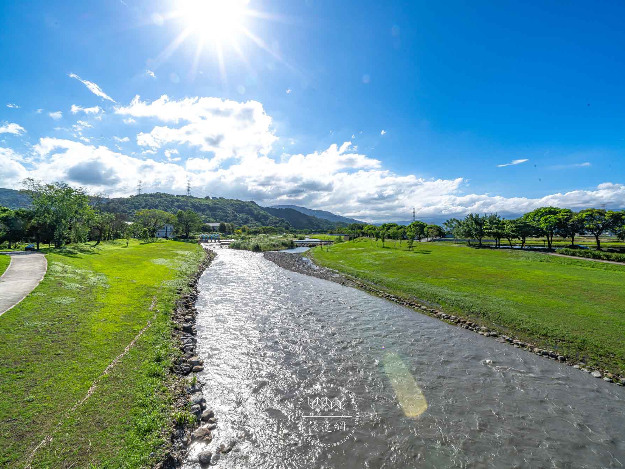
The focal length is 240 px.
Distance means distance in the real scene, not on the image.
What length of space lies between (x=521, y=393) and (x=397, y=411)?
5.37 m

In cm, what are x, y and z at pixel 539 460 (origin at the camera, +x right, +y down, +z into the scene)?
(665, 662, 664)

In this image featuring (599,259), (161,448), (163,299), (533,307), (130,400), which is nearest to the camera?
(161,448)

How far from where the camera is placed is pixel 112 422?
7.23 m

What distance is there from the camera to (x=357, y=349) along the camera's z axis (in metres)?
13.0

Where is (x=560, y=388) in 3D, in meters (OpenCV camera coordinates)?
(10.33, 6.44, 9.36)

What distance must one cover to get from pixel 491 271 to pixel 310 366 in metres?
26.5

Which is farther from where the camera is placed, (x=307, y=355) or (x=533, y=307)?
(x=533, y=307)

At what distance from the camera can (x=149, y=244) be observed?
6269 cm

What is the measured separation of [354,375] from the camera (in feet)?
35.5

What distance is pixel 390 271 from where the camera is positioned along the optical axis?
31.8 m

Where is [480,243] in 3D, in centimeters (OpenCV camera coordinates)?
(4667, 272, 6392)

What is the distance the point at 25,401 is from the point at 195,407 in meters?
4.59

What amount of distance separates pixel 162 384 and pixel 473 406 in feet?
38.4

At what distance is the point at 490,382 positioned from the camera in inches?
389

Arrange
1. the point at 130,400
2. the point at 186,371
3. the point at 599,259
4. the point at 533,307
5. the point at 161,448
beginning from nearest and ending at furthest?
the point at 161,448 → the point at 130,400 → the point at 186,371 → the point at 533,307 → the point at 599,259

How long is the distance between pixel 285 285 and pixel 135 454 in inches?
875

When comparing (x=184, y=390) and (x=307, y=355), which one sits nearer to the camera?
(x=184, y=390)

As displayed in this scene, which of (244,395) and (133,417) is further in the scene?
(244,395)

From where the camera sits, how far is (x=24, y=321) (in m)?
12.1

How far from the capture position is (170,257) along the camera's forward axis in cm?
4401

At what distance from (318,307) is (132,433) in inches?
561

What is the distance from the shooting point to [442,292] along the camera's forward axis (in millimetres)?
21146
